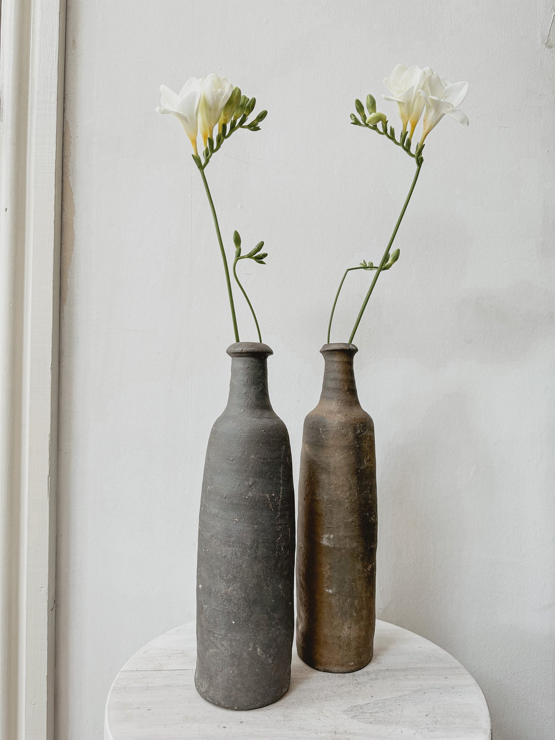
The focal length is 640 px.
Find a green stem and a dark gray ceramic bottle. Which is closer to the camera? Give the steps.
Green stem: pixel (385, 253), depth ~ 56.5 cm
Dark gray ceramic bottle: pixel (245, 546), depth ~ 50.0 cm
Compare the depths: 50.0 < 56.5
Closer: dark gray ceramic bottle
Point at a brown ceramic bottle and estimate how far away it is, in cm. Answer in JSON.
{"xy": [337, 524], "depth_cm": 55.2}
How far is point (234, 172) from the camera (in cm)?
70.2
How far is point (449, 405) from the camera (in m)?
0.711
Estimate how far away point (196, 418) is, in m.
0.693
